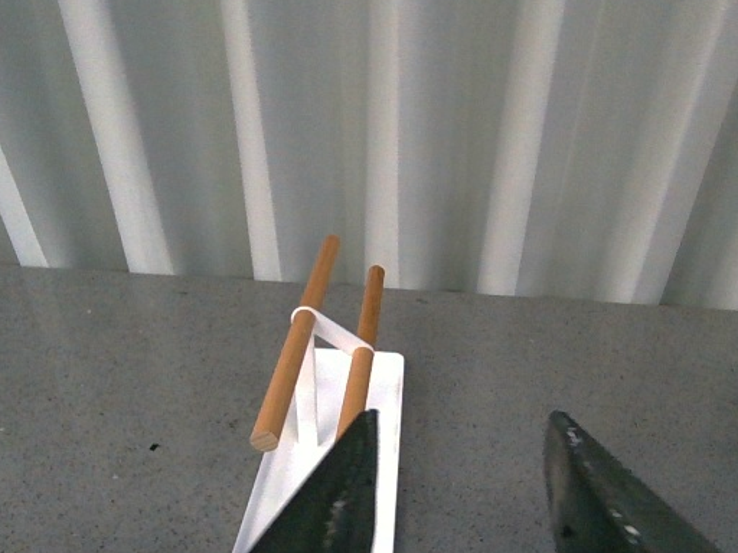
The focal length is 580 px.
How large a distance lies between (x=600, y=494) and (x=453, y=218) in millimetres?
615

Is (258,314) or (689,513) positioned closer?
(689,513)

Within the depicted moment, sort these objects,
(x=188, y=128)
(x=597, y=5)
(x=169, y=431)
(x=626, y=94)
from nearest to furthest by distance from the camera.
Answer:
1. (x=169, y=431)
2. (x=597, y=5)
3. (x=626, y=94)
4. (x=188, y=128)

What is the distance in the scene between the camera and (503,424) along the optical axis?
0.50 metres

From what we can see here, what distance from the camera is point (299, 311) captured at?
40.0 cm

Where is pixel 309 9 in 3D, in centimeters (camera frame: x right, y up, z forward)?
(-5.7, 25.9, 57.8)

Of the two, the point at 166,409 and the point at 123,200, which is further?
the point at 123,200

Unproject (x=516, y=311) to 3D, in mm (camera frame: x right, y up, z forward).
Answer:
(176, -42, 673)

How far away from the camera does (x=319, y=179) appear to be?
675 millimetres

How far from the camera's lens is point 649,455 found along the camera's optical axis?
0.46 m

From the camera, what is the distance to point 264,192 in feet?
2.12

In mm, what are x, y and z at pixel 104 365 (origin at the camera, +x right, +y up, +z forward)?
(-258, -87, 571)

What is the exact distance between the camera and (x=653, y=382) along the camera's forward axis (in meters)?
0.55

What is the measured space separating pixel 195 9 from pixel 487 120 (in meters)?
0.31

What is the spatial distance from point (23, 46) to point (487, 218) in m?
0.52

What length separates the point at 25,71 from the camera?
0.64 m

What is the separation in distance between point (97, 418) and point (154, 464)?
8.4 centimetres

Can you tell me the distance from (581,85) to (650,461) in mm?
367

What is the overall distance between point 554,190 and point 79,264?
23.63 inches

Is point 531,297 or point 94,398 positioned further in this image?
point 531,297

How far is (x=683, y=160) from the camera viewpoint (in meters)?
0.59

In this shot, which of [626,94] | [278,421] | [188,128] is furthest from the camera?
[188,128]

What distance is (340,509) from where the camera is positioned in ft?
0.24
